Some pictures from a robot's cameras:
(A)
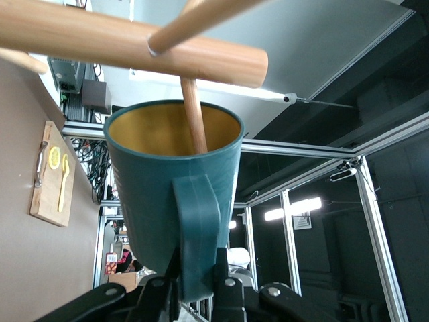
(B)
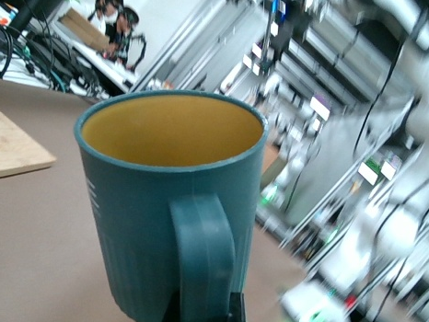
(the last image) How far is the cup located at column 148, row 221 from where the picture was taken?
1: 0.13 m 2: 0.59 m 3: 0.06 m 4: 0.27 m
1
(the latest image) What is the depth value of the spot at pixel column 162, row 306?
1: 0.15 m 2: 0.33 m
1
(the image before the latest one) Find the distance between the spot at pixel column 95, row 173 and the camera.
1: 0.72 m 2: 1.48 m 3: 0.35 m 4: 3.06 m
2
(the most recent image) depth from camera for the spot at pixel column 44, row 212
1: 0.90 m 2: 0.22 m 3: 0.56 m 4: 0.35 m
3
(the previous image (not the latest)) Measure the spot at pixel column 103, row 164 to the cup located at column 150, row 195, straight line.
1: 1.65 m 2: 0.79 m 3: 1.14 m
1
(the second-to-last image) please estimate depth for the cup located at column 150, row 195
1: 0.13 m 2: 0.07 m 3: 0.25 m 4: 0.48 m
1
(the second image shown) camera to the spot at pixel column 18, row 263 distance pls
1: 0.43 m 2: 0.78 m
1
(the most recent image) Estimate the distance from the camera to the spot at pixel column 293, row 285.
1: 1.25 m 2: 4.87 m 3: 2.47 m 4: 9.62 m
1
